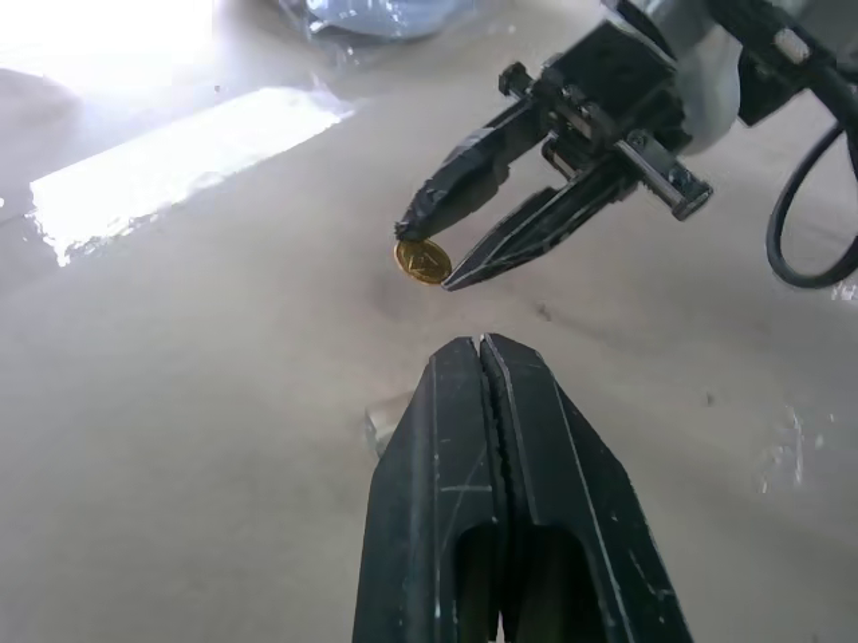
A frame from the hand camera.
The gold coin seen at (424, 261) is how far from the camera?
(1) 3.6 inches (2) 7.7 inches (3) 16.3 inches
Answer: 2
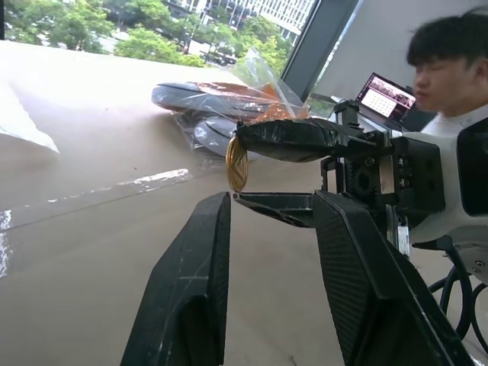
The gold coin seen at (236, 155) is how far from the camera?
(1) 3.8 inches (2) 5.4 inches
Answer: 2
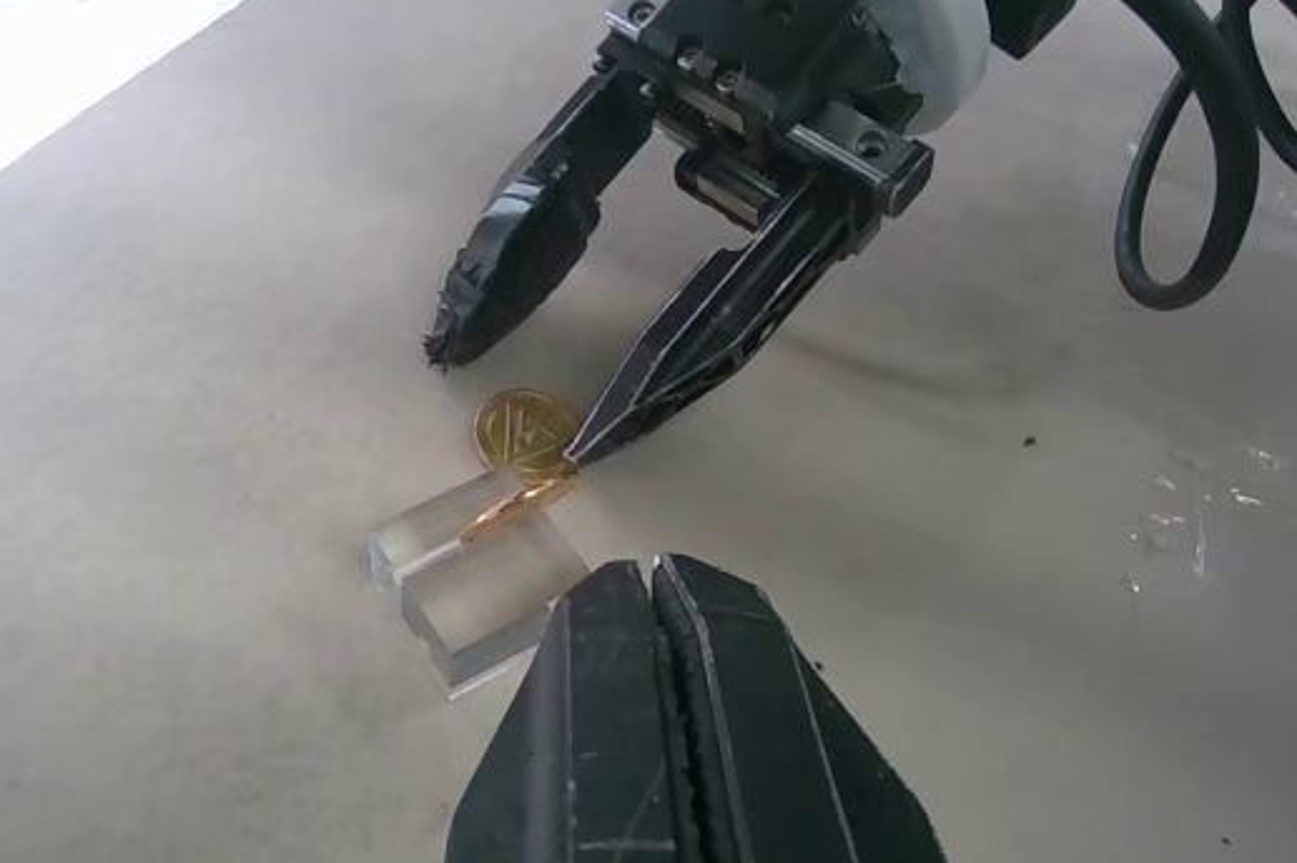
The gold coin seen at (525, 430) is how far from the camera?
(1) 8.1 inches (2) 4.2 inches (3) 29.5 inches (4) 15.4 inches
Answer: 1
